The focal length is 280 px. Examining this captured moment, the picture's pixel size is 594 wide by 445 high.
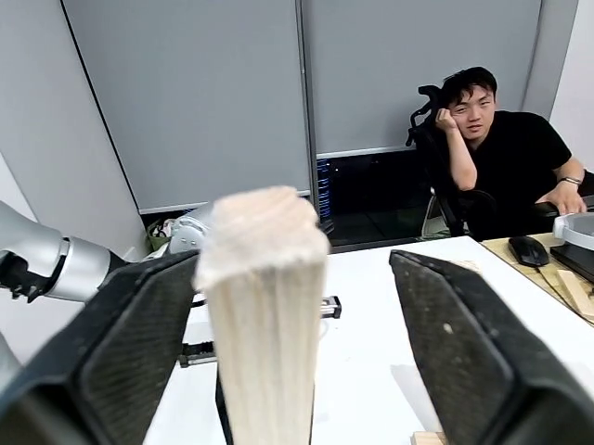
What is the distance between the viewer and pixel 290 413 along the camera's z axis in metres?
0.10

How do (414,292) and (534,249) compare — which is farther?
(534,249)

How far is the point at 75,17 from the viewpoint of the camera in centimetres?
103.2

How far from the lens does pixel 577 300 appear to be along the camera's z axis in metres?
0.48

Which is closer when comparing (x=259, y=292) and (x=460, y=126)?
(x=259, y=292)

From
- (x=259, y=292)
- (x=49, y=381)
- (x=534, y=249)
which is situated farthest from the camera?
(x=534, y=249)

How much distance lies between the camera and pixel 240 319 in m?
0.08

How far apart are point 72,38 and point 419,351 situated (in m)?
1.54

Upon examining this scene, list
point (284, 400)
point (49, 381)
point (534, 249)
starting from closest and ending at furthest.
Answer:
point (49, 381), point (284, 400), point (534, 249)

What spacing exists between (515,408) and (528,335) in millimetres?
14

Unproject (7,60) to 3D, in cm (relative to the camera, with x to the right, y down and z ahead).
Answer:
(-83.8, -51.9, 78.8)

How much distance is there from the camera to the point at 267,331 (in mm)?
81

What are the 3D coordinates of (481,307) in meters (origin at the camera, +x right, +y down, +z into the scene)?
(0.040, 0.015, 0.061)

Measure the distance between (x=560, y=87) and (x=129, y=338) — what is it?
1.73 metres

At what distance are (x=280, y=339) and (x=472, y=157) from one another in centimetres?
113.4

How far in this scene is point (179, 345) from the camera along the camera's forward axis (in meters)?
0.09

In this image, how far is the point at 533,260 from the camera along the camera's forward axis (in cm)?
58.4

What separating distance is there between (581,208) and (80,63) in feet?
5.79

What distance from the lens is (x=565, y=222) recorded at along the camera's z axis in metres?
0.60

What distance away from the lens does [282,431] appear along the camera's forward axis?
0.347 ft

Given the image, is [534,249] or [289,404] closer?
[289,404]

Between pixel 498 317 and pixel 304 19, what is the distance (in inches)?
55.60

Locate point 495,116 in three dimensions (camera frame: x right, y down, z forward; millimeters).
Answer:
(681, -421, 967)
